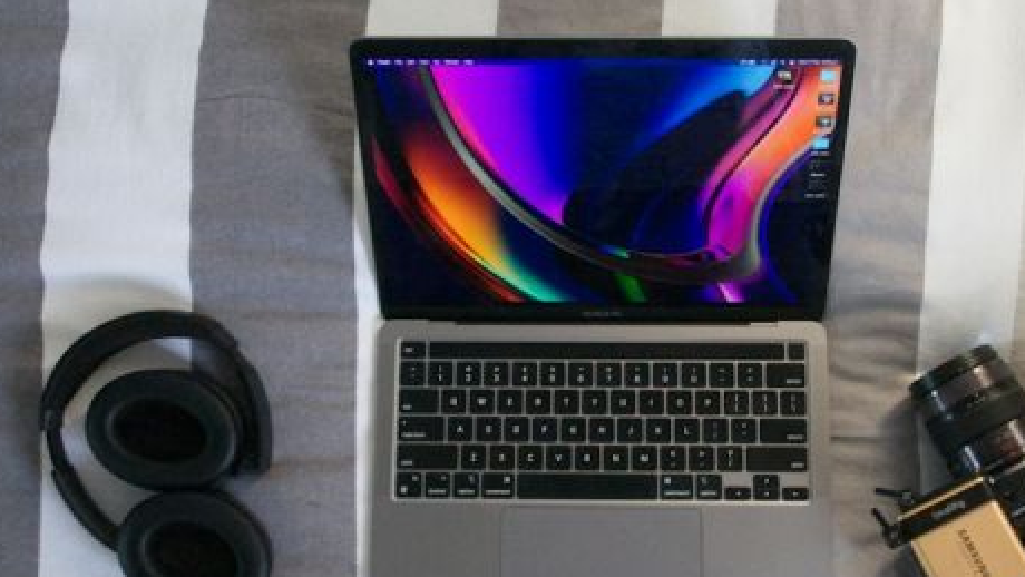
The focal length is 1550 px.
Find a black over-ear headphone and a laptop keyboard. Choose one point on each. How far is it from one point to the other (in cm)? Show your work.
Black over-ear headphone: at (170, 462), depth ≈ 100.0 cm
Laptop keyboard: at (602, 422), depth ≈ 101.2 cm
Gap in the image plane ≈ 28.0 cm
Depth gap = 101.2 − 100.0 = 1.2 cm
Straight-line distance = √(gap in the image plane² + depth gap²) = √(28.0² + 1.2²) = 28.0 cm
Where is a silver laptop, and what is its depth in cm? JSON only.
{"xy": [602, 337], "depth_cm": 101.9}
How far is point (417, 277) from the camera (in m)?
1.01
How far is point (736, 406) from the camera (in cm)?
100.9
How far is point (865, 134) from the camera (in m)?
1.04
